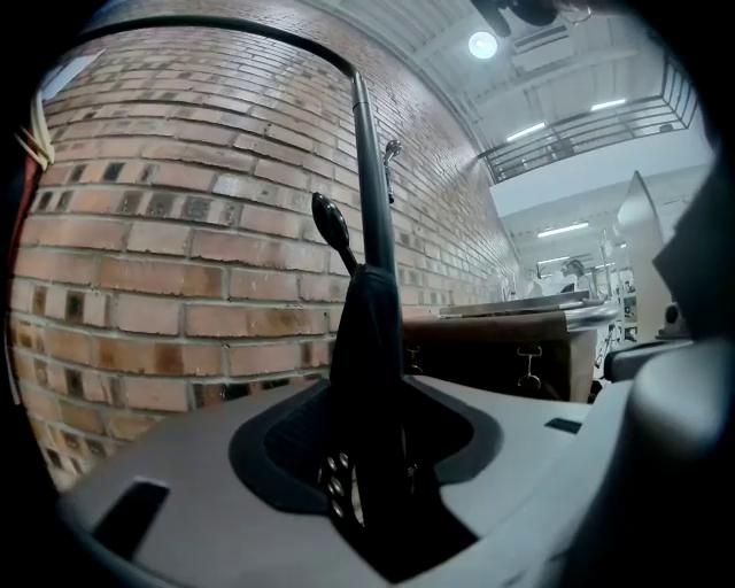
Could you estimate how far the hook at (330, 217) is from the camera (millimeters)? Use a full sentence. Relative to the camera, the hook at (330, 217) sits at a depth of 114 millimeters.
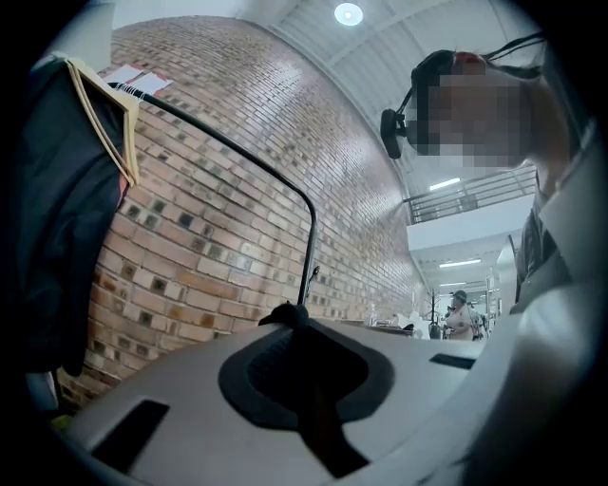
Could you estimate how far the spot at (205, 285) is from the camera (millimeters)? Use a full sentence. Relative to the camera, the spot at (205, 285) sits at a depth of 451 millimeters.
